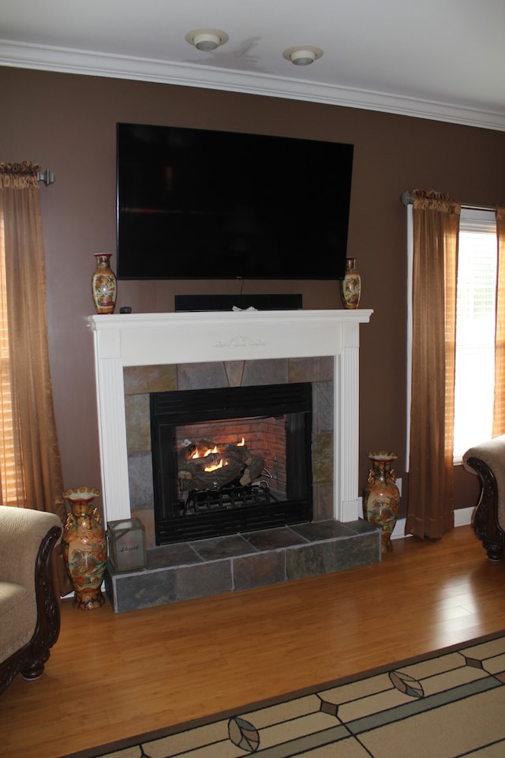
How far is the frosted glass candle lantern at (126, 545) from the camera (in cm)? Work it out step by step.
Endpoints: (127, 519), (127, 572)
True span ≈ 27.7 cm
Span in pixels = 572 - 519 = 53 px
Focal length ≈ 620 px
Distance = focal length · true span / span in pixels = 620 · 27.7 / 53 = 324.0 cm
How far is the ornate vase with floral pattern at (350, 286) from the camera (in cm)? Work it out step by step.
Endpoints: (351, 257), (350, 309)
True span ≈ 32.2 cm
Span in pixels = √((351 - 350)² + (309 - 257)²) = 52 px
Distance = focal length · true span / span in pixels = 620 · 32.2 / 52 = 383.9 cm
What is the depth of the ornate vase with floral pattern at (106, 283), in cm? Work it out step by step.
Endpoints: (104, 252), (104, 314)
True span ≈ 32.1 cm
Span in pixels = 314 - 252 = 62 px
Distance = focal length · true span / span in pixels = 620 · 32.1 / 62 = 321.0 cm
